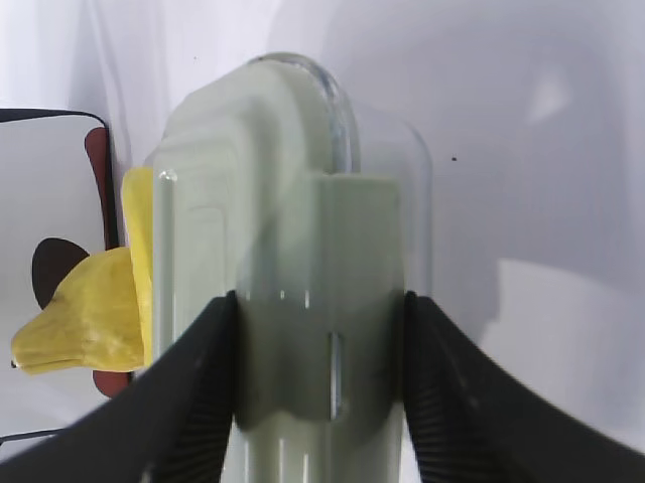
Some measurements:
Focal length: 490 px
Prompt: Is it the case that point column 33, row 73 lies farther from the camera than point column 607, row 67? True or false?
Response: true

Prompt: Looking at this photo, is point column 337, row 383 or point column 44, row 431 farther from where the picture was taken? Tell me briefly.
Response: Point column 44, row 431 sits farther back.

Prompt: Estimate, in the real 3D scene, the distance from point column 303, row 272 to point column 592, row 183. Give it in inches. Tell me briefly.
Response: Somewhere around 2.9 in.

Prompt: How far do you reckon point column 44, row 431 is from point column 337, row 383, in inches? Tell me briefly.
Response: About 13.6 in, straight-line.

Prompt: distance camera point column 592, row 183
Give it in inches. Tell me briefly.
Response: The camera is 4.6 in from point column 592, row 183.

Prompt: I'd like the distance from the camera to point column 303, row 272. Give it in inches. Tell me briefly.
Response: Somewhere near 3.9 in.

